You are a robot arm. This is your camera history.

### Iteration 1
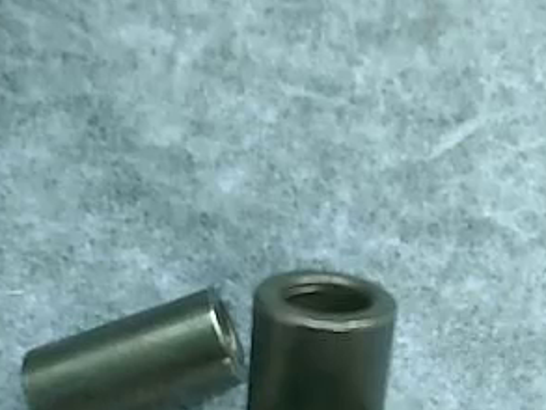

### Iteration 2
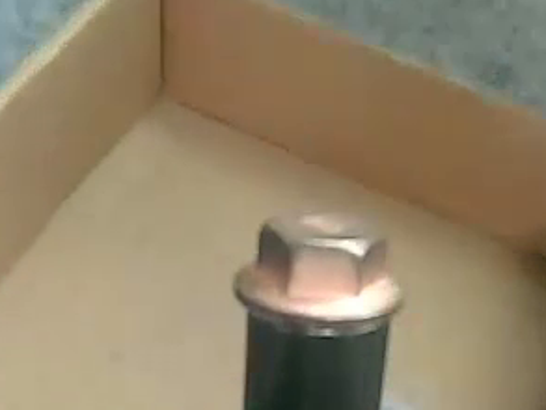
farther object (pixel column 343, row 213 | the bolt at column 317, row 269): Pixel column 343, row 213
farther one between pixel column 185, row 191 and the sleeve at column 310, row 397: Pixel column 185, row 191
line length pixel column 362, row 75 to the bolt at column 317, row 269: 0.14 m
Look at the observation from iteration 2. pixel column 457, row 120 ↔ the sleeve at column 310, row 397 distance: 0.14 m
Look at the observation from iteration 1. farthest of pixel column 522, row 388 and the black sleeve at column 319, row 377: Pixel column 522, row 388
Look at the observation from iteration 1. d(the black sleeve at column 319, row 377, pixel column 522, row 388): 0.06 m
